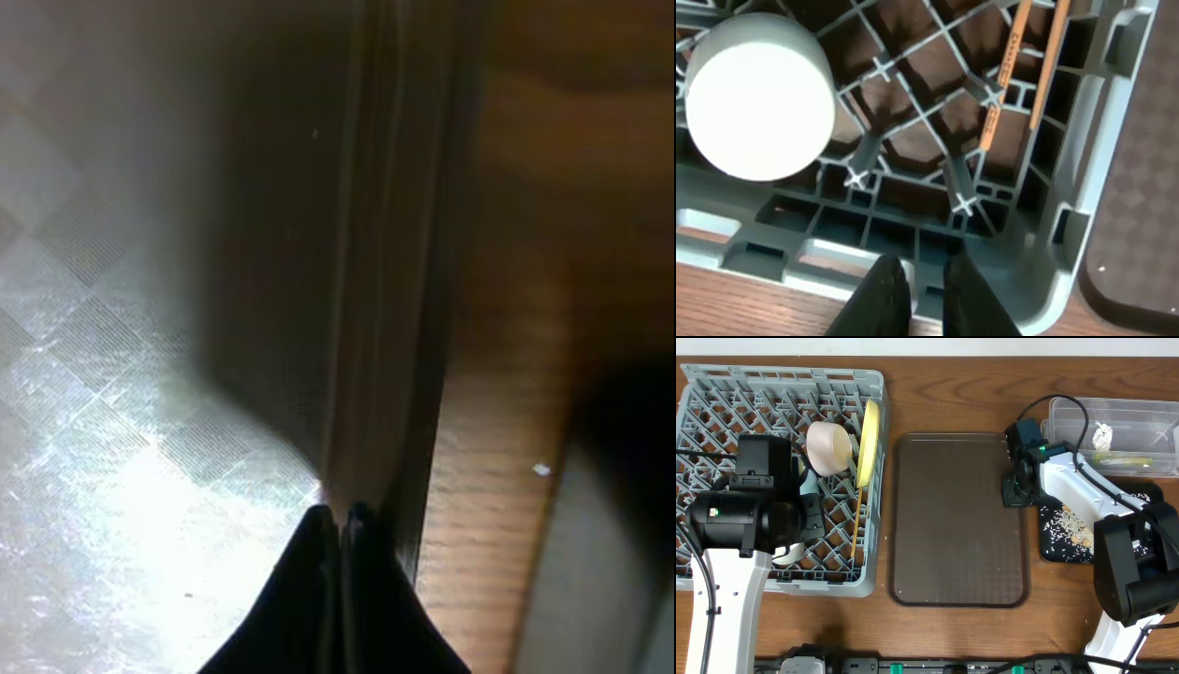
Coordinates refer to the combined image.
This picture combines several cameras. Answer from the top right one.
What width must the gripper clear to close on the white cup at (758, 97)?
About 5.7 centimetres.
